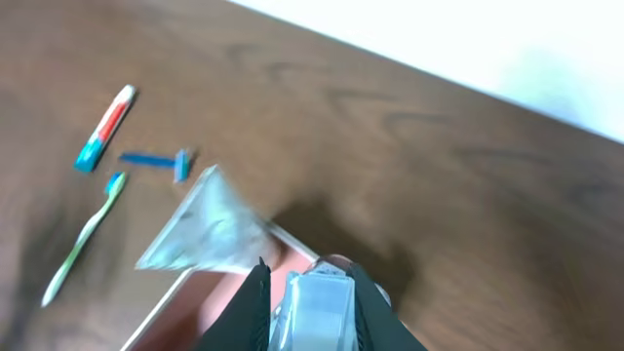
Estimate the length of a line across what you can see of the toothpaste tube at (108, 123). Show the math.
Real size ~ 15.1 cm
Opposite edges: (81, 170), (130, 86)
Size in the image = sqrt((130 - 81)**2 + (170 - 86)**2) = 97 px
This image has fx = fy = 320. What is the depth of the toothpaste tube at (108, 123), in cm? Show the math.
Distance = focal length * real size / size in the image = 320 * 15.1 / 97 = 49.8 cm
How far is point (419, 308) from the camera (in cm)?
35.0
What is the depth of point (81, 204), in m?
0.455
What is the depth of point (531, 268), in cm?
35.1
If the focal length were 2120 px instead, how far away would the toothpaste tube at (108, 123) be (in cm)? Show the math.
Distance = focal length * real size / size in the image = 2120 * 15.1 / 97 = 330.0 cm
